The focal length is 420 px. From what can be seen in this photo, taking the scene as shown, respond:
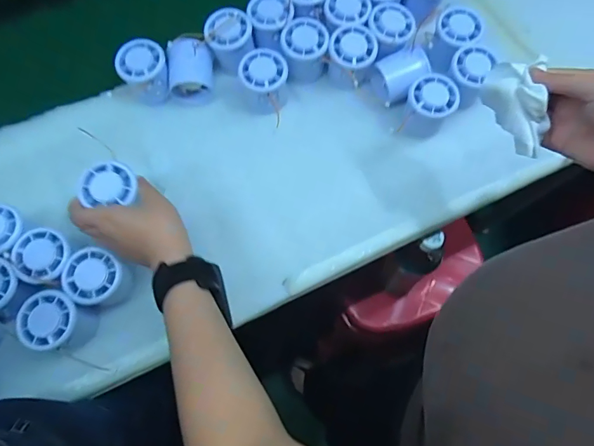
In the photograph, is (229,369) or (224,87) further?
(224,87)

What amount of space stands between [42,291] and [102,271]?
6.0 cm

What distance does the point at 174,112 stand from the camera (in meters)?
0.531

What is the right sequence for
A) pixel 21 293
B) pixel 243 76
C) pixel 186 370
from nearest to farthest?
pixel 186 370
pixel 21 293
pixel 243 76

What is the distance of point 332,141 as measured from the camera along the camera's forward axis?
1.748 ft

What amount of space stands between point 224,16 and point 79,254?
31.7 centimetres

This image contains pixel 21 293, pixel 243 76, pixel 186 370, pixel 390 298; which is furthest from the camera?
pixel 390 298

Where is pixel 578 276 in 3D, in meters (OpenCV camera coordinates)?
(0.128, 0.024, 0.194)

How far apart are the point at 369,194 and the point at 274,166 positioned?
122 mm

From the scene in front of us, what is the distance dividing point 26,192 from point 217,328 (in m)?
0.321

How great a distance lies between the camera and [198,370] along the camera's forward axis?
12.93 inches

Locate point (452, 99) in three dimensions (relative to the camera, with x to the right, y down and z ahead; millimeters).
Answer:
(175, -140, 480)

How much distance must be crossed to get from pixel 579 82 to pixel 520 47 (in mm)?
292

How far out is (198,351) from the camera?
1.113ft

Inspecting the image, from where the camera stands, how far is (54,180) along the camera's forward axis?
1.664ft

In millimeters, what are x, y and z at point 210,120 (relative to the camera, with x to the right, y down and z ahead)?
(-110, -130, 538)

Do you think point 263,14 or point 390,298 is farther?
point 390,298

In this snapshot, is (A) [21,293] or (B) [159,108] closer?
(A) [21,293]

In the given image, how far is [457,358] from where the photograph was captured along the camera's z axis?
0.185 m

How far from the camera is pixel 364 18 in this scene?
0.507 m

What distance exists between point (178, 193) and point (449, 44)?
1.217ft

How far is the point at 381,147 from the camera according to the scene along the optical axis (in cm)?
52.6

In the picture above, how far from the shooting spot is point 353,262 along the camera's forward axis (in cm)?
49.0
